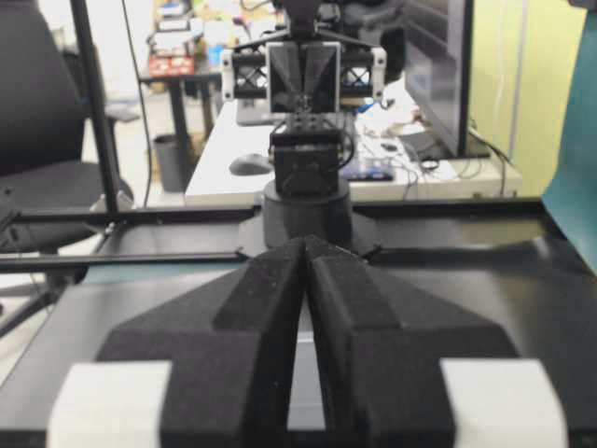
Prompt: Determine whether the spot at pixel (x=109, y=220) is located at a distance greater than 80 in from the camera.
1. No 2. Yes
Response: 1. No

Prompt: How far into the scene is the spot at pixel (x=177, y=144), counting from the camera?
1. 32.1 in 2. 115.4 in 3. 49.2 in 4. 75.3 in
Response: 2. 115.4 in

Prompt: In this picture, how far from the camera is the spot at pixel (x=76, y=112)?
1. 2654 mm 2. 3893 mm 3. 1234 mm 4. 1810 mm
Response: 4. 1810 mm

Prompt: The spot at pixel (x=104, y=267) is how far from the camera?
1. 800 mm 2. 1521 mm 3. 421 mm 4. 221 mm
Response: 1. 800 mm

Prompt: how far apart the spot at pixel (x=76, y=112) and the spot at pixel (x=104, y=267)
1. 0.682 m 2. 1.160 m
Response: 2. 1.160 m

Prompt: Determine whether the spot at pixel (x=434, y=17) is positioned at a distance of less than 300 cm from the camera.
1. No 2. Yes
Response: 2. Yes

